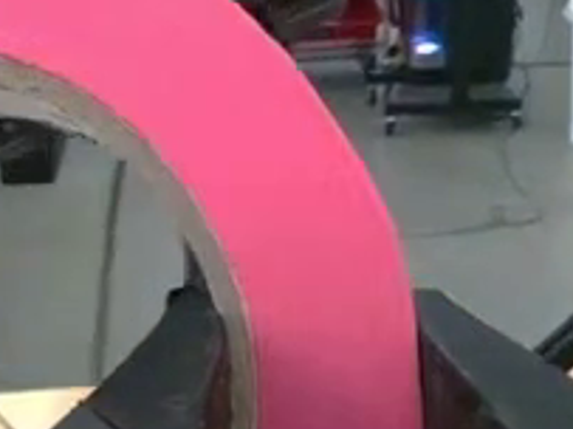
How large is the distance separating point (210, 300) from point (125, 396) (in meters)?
0.027

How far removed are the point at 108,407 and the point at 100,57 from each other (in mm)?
39

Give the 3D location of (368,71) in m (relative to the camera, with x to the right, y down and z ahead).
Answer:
(0.399, -0.715, 4.573)

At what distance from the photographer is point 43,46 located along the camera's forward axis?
0.096m

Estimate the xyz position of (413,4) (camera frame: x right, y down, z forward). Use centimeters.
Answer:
(58.4, -98.3, 426.4)

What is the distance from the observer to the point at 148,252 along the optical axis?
319.8 centimetres

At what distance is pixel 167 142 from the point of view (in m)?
0.095

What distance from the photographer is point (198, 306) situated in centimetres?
10.0

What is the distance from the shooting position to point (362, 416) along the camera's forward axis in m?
0.094

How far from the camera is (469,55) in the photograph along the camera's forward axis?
4.272 meters

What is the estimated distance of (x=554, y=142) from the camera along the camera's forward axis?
4.071m

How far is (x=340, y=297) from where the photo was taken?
95mm

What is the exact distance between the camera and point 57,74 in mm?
96

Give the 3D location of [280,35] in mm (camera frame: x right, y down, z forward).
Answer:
(-3, -75, 380)

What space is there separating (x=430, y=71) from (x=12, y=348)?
8.375 feet
